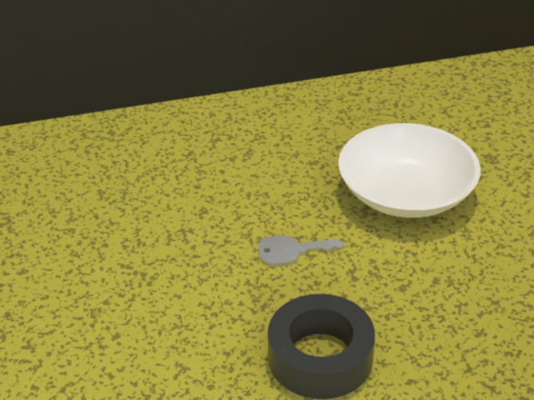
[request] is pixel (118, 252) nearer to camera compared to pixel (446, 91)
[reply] yes
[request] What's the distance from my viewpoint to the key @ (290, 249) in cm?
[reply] 55.8
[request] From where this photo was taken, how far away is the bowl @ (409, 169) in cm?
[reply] 61.0
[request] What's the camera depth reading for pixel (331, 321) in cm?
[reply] 50.4
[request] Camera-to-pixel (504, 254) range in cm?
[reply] 55.6
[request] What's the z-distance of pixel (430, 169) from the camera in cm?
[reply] 60.9
